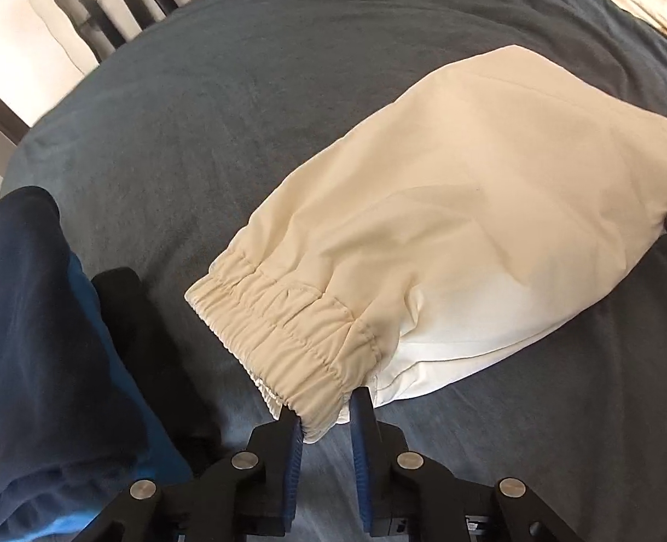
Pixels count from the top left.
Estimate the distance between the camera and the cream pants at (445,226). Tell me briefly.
Around 14.1 cm.
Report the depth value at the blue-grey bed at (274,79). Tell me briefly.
I'd estimate 32.5 cm.
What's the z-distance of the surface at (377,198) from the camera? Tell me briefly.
15.6 cm from the camera.
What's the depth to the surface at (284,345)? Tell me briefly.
About 11.4 cm from the camera.
